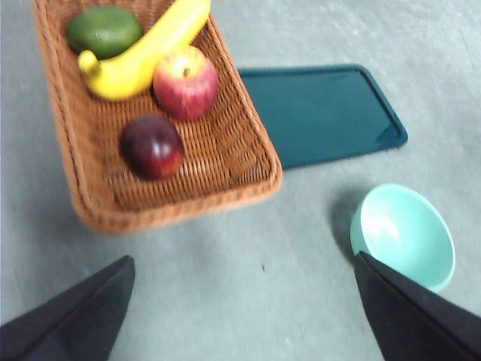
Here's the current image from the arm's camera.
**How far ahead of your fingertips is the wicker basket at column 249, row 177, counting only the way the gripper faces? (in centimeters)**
about 24.1 centimeters

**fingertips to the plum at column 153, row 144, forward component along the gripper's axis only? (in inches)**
about 7.9 inches

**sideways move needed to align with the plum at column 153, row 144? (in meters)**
0.086 meters to the left

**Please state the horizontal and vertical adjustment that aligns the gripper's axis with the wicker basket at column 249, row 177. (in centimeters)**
0.2 centimeters to the right; 5.5 centimeters down

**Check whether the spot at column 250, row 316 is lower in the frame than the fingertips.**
yes

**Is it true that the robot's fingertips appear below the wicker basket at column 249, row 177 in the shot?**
yes

